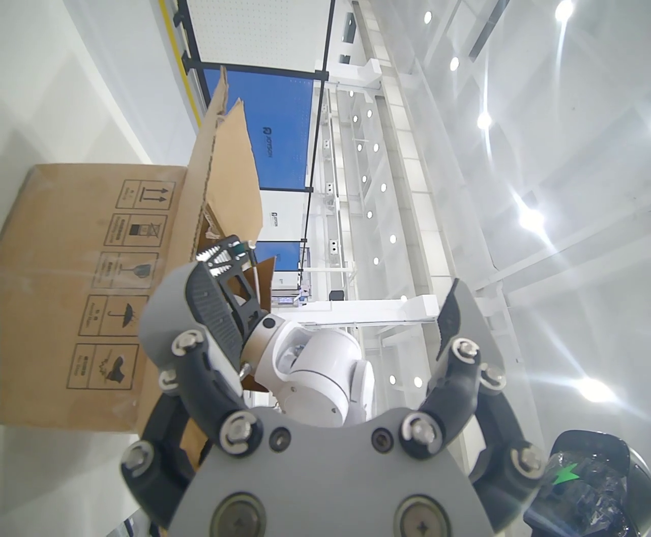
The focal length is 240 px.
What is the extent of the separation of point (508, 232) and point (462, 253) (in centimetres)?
91.8

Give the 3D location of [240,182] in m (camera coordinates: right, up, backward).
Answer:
(-0.145, 0.137, -0.381)

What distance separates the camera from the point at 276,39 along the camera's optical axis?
1.706 meters

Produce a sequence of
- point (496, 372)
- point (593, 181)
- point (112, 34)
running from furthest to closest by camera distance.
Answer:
point (593, 181) → point (112, 34) → point (496, 372)

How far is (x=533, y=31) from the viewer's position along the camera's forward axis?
306.1 centimetres

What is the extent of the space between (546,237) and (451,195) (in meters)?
1.926

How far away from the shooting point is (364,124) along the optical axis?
7.267 m

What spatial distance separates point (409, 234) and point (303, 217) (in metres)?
2.852

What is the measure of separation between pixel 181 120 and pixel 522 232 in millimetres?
4616

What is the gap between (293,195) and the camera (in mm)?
3268

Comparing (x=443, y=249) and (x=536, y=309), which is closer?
(x=536, y=309)

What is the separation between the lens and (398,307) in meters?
5.237

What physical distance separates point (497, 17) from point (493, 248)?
3.837m

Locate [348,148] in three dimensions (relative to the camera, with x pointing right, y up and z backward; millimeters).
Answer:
(513, 3780, -7609)

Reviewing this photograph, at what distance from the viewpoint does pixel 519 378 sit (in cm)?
391.5

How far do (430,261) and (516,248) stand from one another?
4.828 feet

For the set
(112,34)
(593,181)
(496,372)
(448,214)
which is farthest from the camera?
(448,214)

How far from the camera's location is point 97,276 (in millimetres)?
182

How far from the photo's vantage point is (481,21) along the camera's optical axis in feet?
12.201

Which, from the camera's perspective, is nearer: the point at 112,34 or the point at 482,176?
the point at 112,34

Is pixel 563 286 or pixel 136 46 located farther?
pixel 563 286

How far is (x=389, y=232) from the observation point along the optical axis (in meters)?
6.098

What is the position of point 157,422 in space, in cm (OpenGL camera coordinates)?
(-5.5, -4.8, -7.3)
